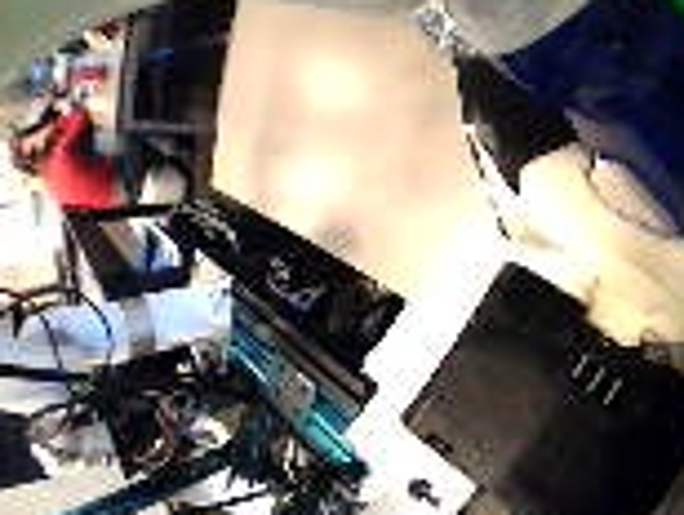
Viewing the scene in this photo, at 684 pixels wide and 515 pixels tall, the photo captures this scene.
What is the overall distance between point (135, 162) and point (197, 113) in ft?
1.56

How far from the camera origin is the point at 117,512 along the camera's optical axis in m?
0.44

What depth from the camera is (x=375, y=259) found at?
0.40m

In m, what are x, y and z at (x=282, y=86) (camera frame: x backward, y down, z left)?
(-0.479, -0.258, 0.084)

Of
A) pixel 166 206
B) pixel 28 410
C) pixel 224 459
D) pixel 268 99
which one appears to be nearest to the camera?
pixel 28 410

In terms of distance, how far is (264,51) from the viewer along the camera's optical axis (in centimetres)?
49.6

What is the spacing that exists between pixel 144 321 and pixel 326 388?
29.4 centimetres

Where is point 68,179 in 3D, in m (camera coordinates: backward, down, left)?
(-1.484, -0.494, 1.457)

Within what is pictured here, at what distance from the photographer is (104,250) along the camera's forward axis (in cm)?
79.9

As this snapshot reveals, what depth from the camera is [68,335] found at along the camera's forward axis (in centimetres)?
35.2

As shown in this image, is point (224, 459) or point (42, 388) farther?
point (224, 459)

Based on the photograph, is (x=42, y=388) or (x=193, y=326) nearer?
(x=42, y=388)

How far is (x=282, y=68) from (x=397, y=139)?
0.781 feet

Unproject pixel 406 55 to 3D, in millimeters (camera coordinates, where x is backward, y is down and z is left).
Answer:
(-347, -224, -72)

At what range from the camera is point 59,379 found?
265mm

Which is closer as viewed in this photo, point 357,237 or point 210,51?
point 357,237

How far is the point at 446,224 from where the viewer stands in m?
0.34

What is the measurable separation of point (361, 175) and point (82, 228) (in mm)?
976

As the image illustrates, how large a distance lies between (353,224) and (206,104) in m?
1.81

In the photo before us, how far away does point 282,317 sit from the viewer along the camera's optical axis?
0.45m

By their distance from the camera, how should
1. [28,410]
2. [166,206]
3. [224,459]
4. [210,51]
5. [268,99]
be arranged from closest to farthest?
[28,410] → [268,99] → [224,459] → [166,206] → [210,51]

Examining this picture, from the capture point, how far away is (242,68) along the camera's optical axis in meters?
0.54

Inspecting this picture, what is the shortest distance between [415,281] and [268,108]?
34.9 cm
